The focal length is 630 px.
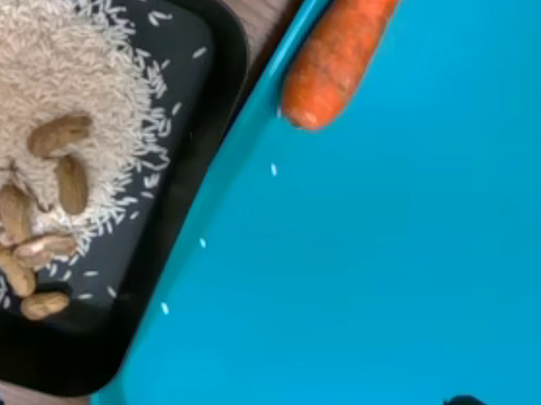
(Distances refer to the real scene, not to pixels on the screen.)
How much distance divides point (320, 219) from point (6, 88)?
155 millimetres

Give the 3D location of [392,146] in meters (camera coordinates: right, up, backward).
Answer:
(0.056, 0.026, -0.300)

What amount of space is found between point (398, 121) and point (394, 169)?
23 millimetres

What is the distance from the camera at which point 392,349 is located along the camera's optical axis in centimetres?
33.9

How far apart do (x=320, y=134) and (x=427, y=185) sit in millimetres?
59

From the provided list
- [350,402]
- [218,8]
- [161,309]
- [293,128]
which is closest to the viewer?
[218,8]

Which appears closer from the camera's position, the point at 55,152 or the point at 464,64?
the point at 55,152

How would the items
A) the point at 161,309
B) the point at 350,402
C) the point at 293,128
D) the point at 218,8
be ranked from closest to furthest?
the point at 218,8
the point at 293,128
the point at 161,309
the point at 350,402

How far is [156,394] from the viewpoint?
32.8cm

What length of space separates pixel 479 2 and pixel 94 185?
0.621ft

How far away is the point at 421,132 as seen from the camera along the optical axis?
0.300 m

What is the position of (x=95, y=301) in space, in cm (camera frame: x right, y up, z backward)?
(-8.5, -4.8, -30.2)

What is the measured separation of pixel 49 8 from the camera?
0.830 feet

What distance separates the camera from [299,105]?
0.859 ft

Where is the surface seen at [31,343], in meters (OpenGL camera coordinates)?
(-0.115, -0.068, -0.295)

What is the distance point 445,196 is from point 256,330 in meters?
0.115

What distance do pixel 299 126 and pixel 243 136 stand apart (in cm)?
3.0

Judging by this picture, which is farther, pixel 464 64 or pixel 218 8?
pixel 464 64

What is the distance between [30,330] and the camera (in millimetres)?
297

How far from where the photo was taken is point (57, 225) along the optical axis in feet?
0.931

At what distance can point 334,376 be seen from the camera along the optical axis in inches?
13.40

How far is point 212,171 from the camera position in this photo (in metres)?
0.282

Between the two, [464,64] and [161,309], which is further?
[161,309]
